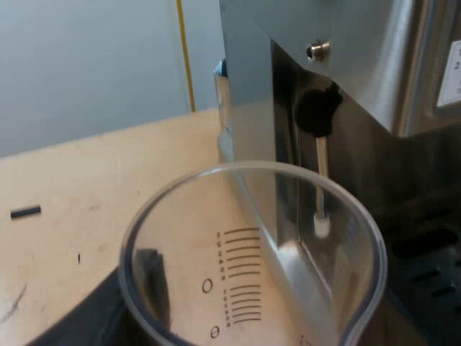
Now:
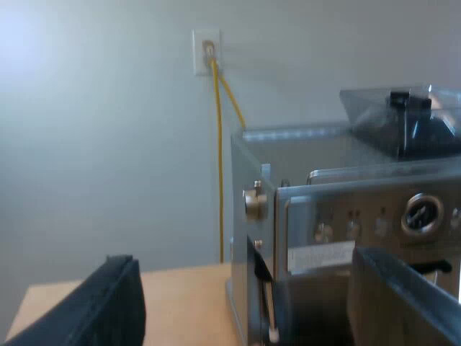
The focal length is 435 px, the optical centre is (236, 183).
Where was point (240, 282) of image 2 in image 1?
[253, 138]
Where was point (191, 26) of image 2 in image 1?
out of view
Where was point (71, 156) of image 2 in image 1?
out of view
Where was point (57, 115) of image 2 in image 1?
out of view
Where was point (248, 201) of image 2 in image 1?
out of view
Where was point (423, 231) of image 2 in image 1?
out of view
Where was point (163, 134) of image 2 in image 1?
out of view
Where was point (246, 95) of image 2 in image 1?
out of view
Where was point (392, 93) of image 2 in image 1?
out of view
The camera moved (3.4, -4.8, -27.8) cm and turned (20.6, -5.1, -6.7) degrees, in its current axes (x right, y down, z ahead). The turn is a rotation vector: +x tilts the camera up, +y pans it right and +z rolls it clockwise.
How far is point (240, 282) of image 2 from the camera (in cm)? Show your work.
In image 1: (253, 138)
Lens distortion: small
Corrected for the turn = (253, 138) rotated by (-20.6, 5.1, 6.7) degrees = (289, 302)
Disparity in x = 289 − 240 = 49 px
Pixels from centre = 289 − 236 = 53 px
Depth = (focal length × move right − pixels from centre × move ahead) ÷ disparity = (435 × 3.4 − 53 × (-27.8)) ÷ 49 = (1479 − (-1473.4)) ÷ 49 = 2952.4 ÷ 49 = 60.3 cm
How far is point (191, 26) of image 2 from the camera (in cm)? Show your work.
In image 1: out of view, so can't triangulate
Depth by eye ≈ 123.0 cm
